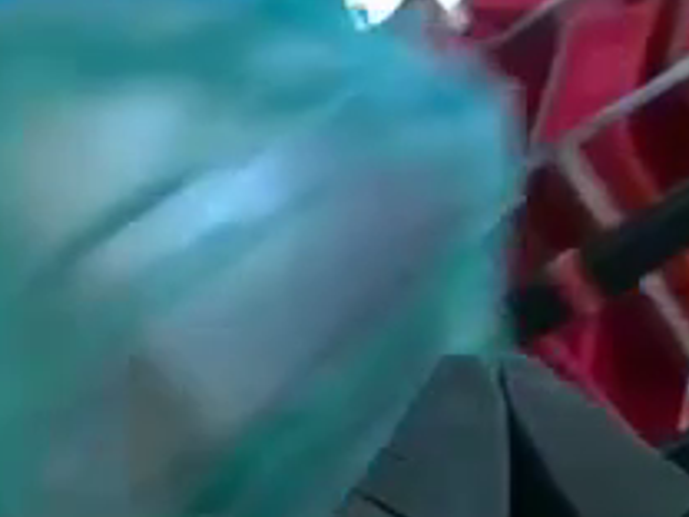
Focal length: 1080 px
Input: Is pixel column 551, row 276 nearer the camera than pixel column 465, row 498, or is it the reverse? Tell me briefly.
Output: pixel column 465, row 498
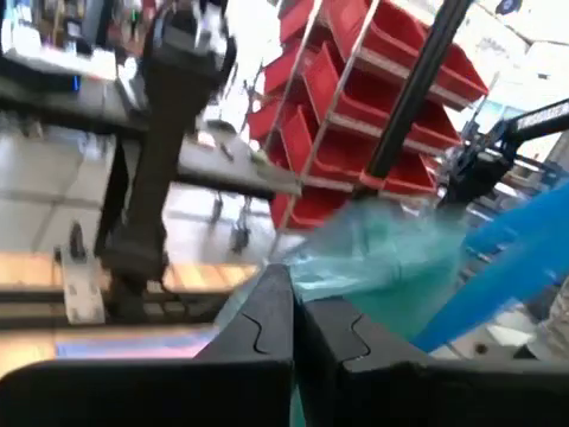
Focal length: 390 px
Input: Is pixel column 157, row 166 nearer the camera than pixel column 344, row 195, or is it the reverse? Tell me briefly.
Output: pixel column 157, row 166
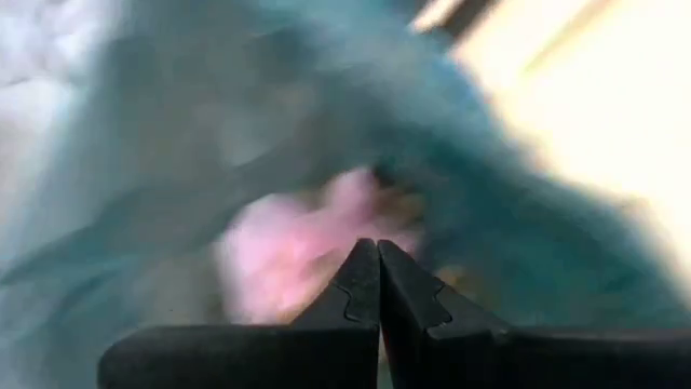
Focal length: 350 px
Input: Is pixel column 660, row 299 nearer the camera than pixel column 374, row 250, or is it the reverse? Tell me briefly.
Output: pixel column 374, row 250
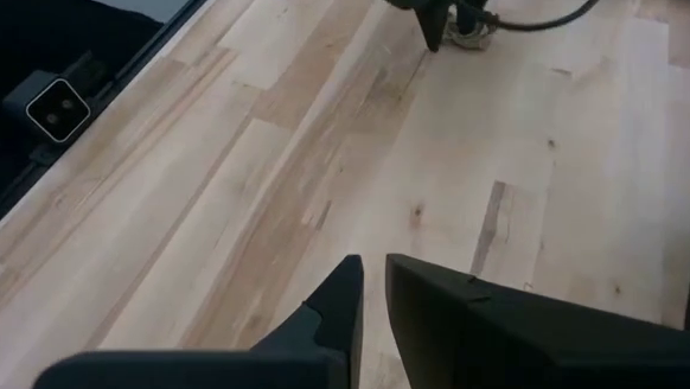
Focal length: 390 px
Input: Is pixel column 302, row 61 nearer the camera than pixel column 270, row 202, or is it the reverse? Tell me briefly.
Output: pixel column 270, row 202
